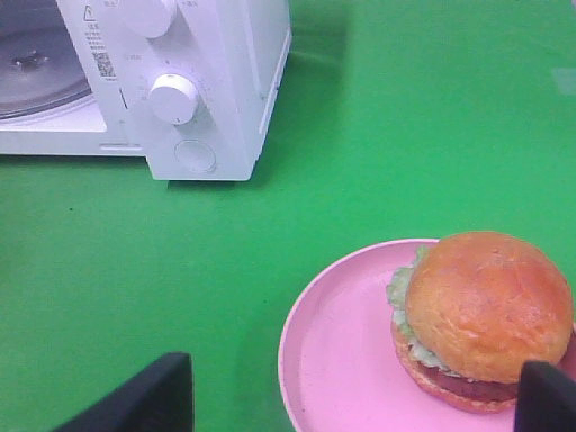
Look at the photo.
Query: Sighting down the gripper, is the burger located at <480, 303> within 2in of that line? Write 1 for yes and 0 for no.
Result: 0
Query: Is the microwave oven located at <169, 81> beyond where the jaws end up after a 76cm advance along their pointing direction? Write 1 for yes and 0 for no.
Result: 0
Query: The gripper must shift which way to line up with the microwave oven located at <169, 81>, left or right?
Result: left
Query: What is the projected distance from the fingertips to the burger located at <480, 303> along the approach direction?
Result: 184mm
